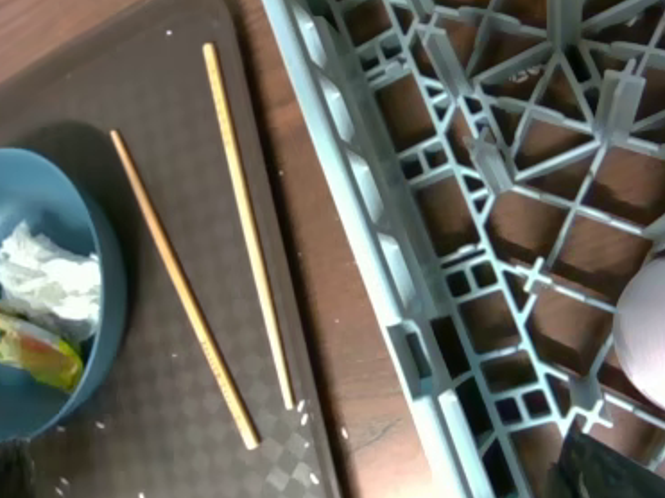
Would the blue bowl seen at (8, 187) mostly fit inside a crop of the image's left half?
yes
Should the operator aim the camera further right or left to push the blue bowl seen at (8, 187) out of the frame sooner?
right
